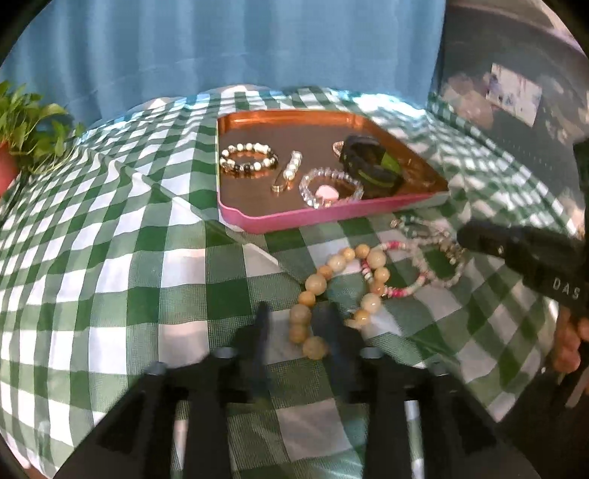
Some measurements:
* **depth reading for pixel <167, 290> (metres):** 0.131
* **pixel <348, 117> to pixel <250, 175> depth separation (metres):** 0.140
* **pixel <206, 72> to pixel <212, 222> straight line (metres):** 0.452
* **pixel <206, 72> camera depth (metres):** 0.398
* **camera depth of pixel <423, 99> (metres):** 0.481
* **camera-to-pixel <240, 374> distance (metres):** 0.073
* **depth reading for pixel <212, 222> (metres):** 0.174
